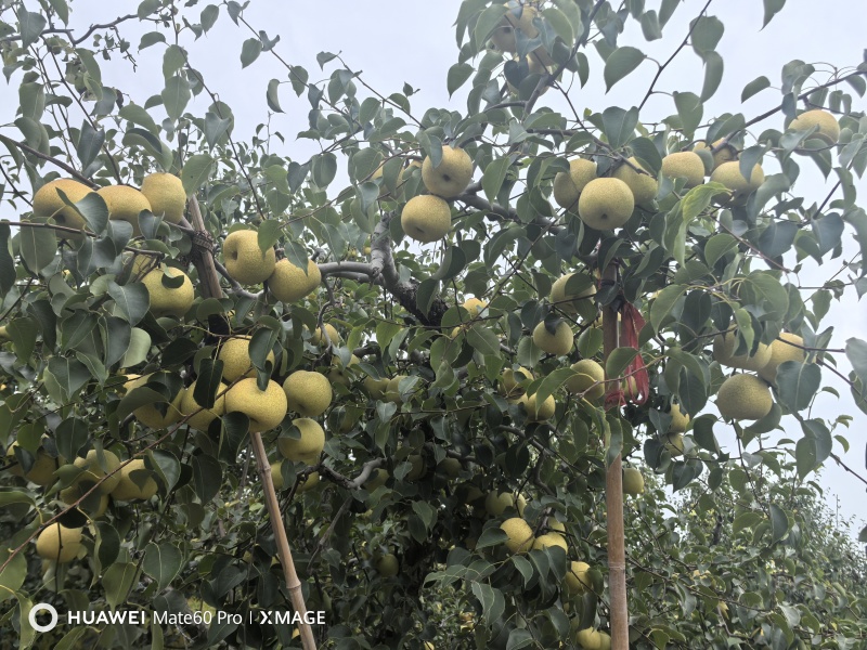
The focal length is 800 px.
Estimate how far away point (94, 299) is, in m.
1.010
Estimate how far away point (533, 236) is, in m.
1.202
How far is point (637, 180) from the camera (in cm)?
110.6
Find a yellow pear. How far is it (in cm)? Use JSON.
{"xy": [258, 403], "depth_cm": 108.4}
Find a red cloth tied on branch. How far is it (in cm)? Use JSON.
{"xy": [635, 365], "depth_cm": 117.3}
